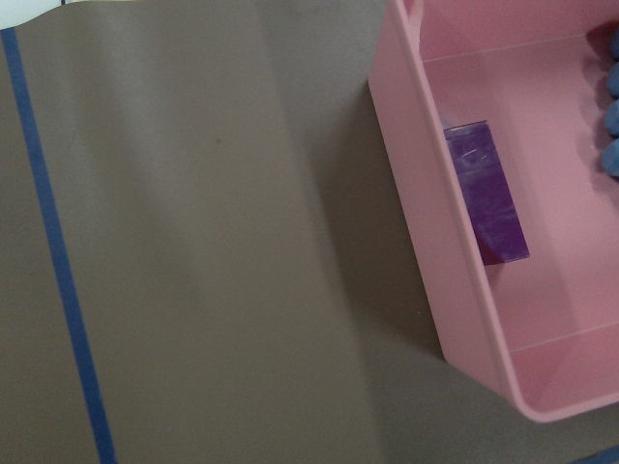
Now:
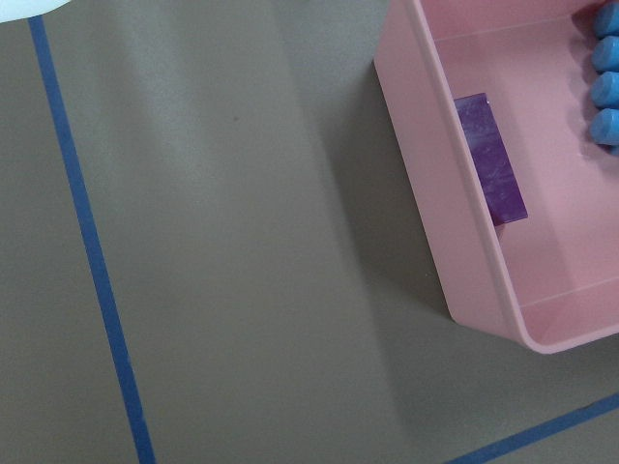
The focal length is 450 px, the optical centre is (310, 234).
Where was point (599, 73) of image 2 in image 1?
[614, 98]
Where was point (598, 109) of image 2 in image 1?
[611, 138]
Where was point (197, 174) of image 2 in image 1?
[175, 201]
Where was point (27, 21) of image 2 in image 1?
[1, 34]
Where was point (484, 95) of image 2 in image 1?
[485, 122]
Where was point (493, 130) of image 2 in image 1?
[494, 160]
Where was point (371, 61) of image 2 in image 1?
[366, 82]
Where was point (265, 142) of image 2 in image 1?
[249, 167]
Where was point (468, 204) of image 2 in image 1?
[460, 251]
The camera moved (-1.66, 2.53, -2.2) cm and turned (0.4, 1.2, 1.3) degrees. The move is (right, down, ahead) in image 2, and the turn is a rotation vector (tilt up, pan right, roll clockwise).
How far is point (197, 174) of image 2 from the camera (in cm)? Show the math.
Same point in image 1: (175, 201)
Lens distortion: small
With the camera's turn undone = (175, 201) rotated by (-0.4, -1.2, -1.3) degrees = (164, 207)
Parallax in x = 164 - 197 = -33 px
Pixels from centre = 164 - 310 = -146 px
Depth = (focal length * move right - pixels from centre * move ahead) / parallax = (450 * (-1.66) - (-146) * (-2.2)) / (-33) = (-747 - 321.2) / (-33) = -1068.2 / (-33) = 32.4 cm
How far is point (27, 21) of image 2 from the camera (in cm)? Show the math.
Same point in image 1: (1, 34)
Lens distortion: small
With the camera's turn undone = (1, 34) rotated by (-0.4, -1.2, -1.3) degrees = (-17, 42)
Parallax in x = -17 - 27 = -44 px
Pixels from centre = -17 - 310 = -327 px
Depth = (focal length * move right - pixels from centre * move ahead) / parallax = (450 * (-1.66) - (-327) * (-2.2)) / (-44) = (-747 - 719.4) / (-44) = -1466.4 / (-44) = 33.3 cm
